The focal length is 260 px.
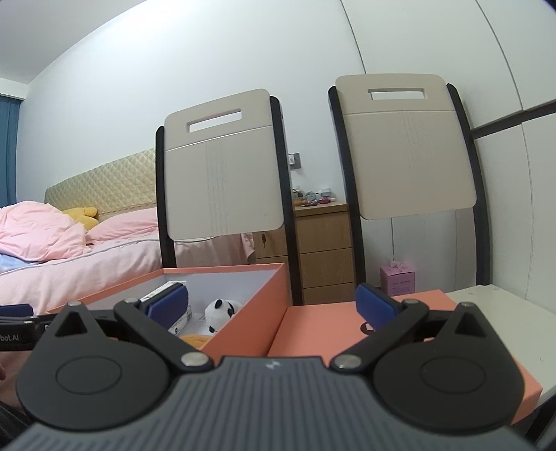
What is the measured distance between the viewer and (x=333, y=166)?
1359 mm

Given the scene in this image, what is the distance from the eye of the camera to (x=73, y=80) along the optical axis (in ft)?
5.222

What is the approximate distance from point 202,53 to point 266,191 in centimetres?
143.9

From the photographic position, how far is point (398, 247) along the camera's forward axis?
1277 millimetres

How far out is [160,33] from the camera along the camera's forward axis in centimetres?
144.9

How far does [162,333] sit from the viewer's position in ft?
0.221

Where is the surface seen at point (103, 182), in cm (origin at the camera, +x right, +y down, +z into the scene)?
(-112.6, -28.4, 146.5)

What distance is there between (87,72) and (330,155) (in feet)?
7.216

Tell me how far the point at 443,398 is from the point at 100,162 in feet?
6.715

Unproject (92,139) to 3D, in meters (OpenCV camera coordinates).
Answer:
(-1.372, -0.650, 1.568)

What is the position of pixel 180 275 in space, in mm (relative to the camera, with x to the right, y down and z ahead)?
(-206, 116, 562)

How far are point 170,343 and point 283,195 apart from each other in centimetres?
49.5

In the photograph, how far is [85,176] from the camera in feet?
4.946

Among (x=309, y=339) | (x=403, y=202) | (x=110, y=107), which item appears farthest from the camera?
(x=110, y=107)

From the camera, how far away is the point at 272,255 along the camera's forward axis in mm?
1003

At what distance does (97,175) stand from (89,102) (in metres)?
0.726

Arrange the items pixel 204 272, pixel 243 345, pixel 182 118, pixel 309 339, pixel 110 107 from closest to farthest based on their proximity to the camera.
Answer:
pixel 243 345 < pixel 309 339 < pixel 204 272 < pixel 182 118 < pixel 110 107

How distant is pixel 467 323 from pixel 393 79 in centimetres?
60.6

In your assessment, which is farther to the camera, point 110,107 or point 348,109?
point 110,107

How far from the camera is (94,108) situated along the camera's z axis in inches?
61.40

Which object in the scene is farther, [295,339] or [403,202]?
[403,202]

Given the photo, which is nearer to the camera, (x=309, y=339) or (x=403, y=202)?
(x=309, y=339)

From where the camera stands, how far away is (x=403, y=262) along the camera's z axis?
119.9 centimetres
